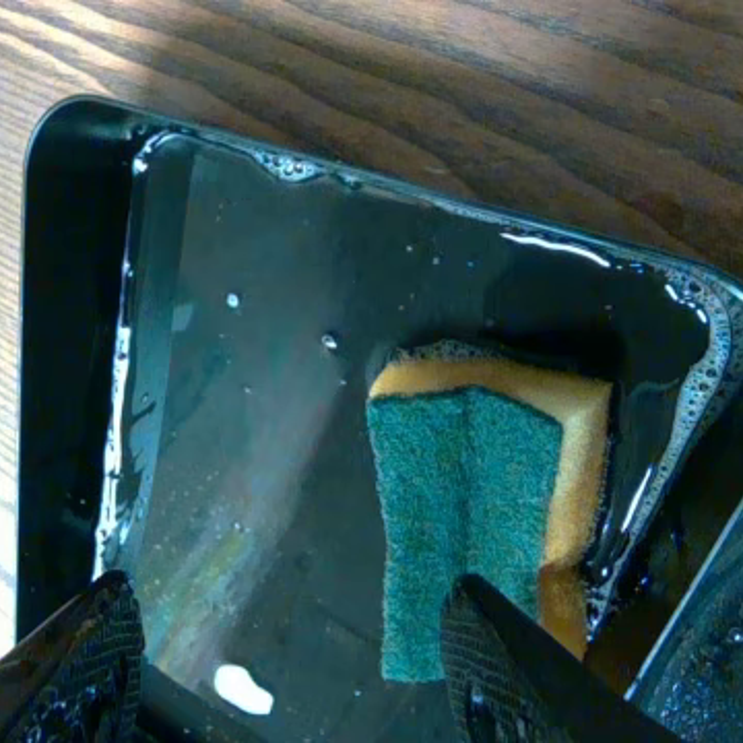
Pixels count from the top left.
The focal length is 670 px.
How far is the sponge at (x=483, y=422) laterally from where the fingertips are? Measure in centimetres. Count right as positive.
4.4

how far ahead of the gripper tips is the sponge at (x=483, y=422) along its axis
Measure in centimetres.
5.9

